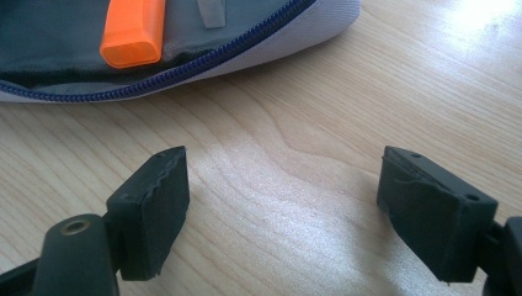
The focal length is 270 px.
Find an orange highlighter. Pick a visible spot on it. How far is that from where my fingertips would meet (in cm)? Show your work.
Where the fingertips would meet: at (281, 163), depth ≈ 11.2 cm
Orange highlighter: at (133, 33), depth ≈ 10.9 cm
Forward = object depth - fingertip depth = 10.9 - 11.2 = -0.3 cm
Right of the fingertips ≈ -6.1 cm
Down from the fingertips ≈ -5.3 cm
Straight-line distance = sqrt(forward^2 + right^2 + down^2) = sqrt((-0.3)^2 + (-6.1)^2 + (-5.3)^2) = 8.1 cm
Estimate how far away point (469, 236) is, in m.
0.061
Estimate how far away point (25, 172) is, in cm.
11.0
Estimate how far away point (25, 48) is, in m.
0.132
